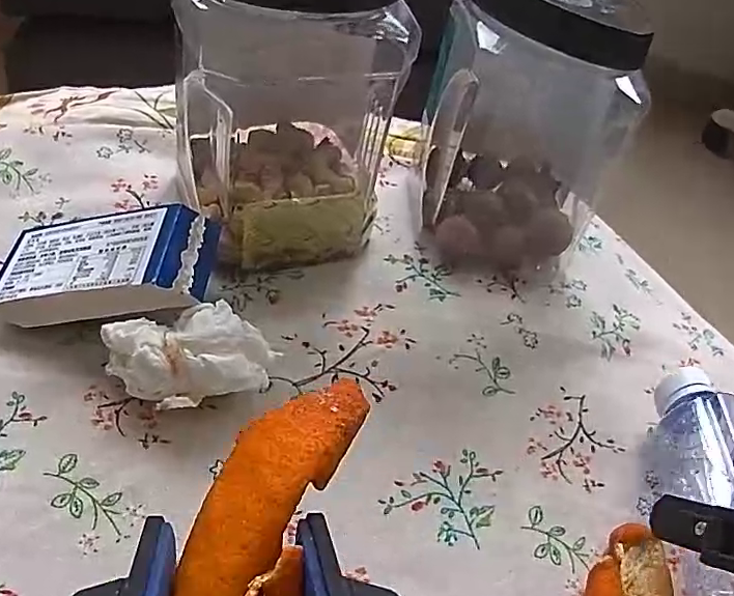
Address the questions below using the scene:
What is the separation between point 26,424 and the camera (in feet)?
0.772

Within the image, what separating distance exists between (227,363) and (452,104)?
0.169m

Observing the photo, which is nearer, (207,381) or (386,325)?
(207,381)

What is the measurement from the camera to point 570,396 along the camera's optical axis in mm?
310

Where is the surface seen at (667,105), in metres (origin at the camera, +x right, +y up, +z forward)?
(0.681, 0.438, 1.273)

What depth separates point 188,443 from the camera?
24.9 cm

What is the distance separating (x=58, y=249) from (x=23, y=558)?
0.143m

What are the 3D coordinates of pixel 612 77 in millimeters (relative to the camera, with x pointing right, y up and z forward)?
(116, 103, 270)

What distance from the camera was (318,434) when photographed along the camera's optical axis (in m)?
0.115

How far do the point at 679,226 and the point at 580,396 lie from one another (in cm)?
76.8

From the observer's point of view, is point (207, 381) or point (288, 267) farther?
point (288, 267)

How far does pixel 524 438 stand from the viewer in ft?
0.941

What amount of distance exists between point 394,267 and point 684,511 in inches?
7.60

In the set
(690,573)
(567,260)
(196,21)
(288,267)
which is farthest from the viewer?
(567,260)

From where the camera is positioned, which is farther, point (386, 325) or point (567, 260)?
point (567, 260)

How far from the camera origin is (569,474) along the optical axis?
0.279 meters

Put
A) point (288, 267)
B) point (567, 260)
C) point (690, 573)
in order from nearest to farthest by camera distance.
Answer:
point (690, 573) → point (288, 267) → point (567, 260)

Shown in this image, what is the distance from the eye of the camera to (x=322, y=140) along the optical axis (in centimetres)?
27.6

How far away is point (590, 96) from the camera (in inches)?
10.86

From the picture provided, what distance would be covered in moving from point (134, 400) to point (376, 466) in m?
0.107

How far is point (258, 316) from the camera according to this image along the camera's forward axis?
0.983ft

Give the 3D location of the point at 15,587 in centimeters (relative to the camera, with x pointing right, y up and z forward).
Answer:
(-12.6, -10.5, 19.0)

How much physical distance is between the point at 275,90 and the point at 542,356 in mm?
183
